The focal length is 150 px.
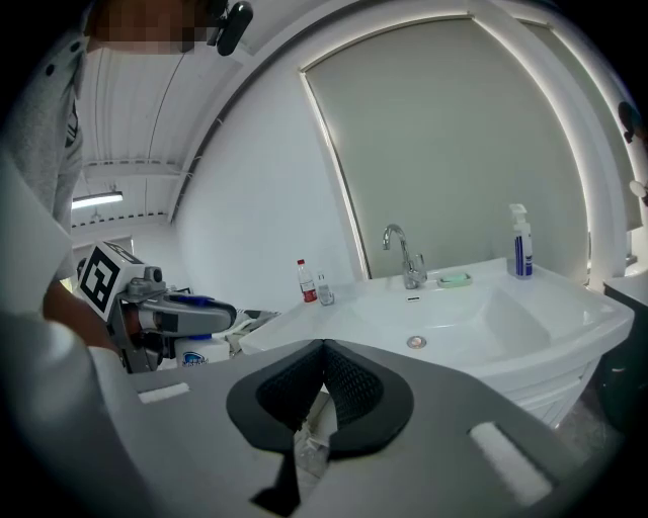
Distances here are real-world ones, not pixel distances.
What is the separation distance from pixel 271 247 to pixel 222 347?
3.035 ft

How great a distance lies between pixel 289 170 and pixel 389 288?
86.1cm

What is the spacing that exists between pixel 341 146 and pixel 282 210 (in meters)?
0.55

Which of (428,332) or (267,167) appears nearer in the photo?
(428,332)

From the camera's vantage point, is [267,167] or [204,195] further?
[204,195]

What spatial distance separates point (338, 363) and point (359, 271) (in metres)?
0.76

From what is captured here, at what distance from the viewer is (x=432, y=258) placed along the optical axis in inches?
27.70

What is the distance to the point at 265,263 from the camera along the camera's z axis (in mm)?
1092

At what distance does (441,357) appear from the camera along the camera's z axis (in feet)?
0.95

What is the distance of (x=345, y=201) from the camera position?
2.760 ft

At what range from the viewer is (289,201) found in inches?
34.62

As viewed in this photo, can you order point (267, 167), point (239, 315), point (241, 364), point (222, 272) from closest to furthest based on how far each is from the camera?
point (241, 364) < point (267, 167) < point (239, 315) < point (222, 272)

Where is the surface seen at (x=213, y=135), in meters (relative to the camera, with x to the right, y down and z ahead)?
(-1.354, -1.550, 1.307)

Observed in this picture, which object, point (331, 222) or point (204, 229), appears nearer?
point (331, 222)

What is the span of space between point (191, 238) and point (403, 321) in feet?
9.52

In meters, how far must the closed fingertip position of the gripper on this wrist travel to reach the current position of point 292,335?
0.38

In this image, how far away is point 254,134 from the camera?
948 millimetres

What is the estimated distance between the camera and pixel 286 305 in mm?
1059

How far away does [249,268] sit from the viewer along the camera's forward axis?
1.22 meters

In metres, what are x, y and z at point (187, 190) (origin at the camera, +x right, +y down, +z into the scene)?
(-2.302, -1.197, 1.950)

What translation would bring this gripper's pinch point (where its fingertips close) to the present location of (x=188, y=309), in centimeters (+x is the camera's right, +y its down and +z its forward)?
(-13.8, -0.1, 2.2)

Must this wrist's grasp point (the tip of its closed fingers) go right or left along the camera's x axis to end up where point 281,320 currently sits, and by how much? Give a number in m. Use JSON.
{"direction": "left", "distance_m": 0.155}

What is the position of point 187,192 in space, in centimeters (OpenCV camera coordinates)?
(-230.3, -116.3, 195.9)

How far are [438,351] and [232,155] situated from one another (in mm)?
1876

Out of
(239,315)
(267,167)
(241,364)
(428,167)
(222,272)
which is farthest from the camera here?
(222,272)

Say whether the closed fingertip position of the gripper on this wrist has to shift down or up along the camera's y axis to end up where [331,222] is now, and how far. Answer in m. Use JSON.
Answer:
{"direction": "up", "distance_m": 0.252}

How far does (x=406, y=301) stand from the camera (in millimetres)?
515
